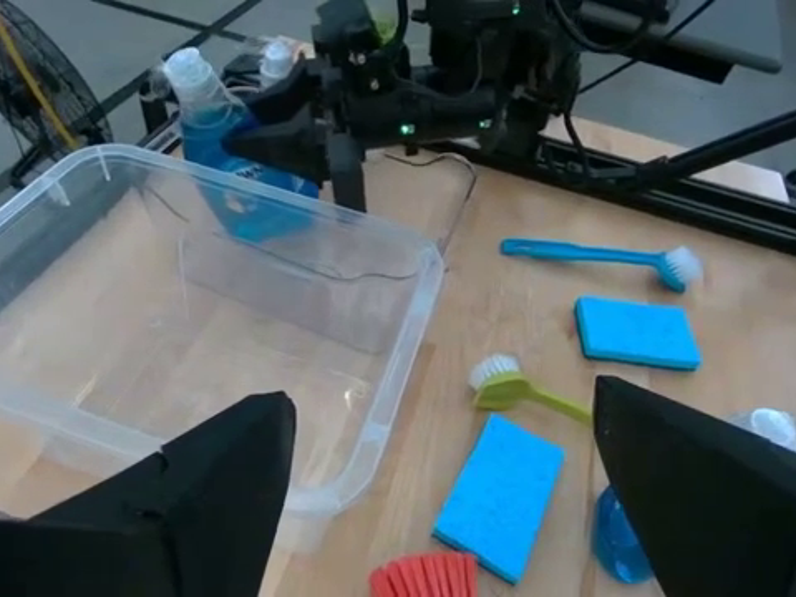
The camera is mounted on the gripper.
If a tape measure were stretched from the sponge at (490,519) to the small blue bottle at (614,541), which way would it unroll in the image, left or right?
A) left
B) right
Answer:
B)
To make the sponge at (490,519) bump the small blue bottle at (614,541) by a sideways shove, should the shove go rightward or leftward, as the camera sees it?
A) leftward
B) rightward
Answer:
B)
